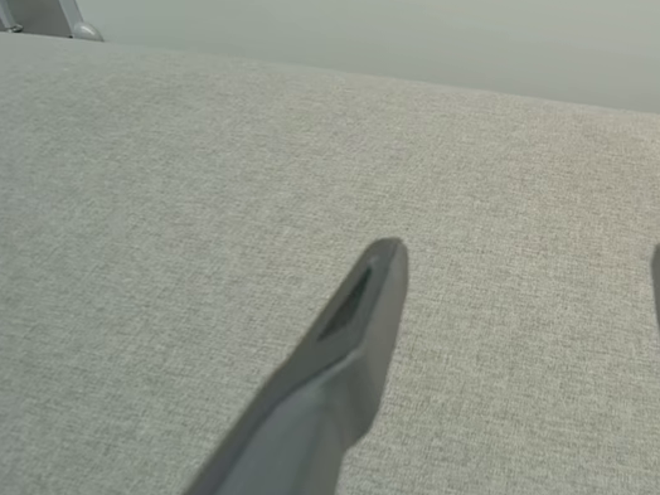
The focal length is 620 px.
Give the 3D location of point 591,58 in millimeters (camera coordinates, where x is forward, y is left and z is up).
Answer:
(540, -242, 180)

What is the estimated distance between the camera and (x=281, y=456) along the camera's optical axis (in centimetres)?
7.5

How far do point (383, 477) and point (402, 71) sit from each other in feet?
1.691

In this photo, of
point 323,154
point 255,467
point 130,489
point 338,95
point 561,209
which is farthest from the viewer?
point 338,95

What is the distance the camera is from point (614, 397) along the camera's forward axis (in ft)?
0.722

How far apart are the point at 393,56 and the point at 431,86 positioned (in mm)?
242

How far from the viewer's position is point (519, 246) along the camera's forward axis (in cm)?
28.4

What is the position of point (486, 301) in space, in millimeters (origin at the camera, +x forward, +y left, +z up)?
(261, -66, -24)

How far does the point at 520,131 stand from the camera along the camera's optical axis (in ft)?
1.196

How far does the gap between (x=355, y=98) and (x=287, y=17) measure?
315mm

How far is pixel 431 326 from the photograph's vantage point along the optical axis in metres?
0.256

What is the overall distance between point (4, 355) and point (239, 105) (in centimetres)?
19.7

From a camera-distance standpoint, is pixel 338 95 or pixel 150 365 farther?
pixel 338 95

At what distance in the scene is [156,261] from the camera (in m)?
0.309

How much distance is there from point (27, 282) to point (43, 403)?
69 mm

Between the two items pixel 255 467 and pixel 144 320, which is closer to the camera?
pixel 255 467

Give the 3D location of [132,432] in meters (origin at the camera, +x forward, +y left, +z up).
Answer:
(0.248, 0.066, -0.064)

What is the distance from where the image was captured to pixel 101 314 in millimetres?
290

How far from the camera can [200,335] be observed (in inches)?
10.73

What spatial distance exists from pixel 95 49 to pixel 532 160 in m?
0.356

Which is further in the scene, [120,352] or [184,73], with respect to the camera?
[184,73]

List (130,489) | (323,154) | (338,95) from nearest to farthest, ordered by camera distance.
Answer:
(130,489), (323,154), (338,95)

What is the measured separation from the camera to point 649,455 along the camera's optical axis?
203mm
